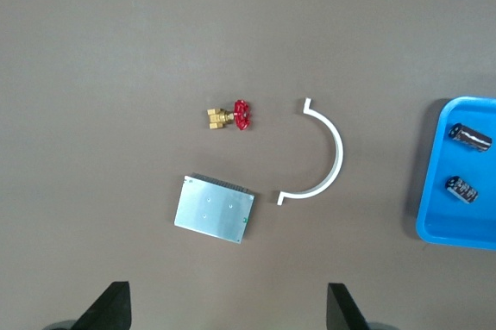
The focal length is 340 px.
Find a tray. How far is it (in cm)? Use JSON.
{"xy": [485, 223], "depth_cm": 62.1}
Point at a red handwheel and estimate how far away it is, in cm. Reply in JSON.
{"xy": [241, 111], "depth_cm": 56.6}
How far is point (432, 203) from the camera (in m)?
0.619
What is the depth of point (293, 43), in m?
0.574
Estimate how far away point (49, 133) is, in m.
0.638
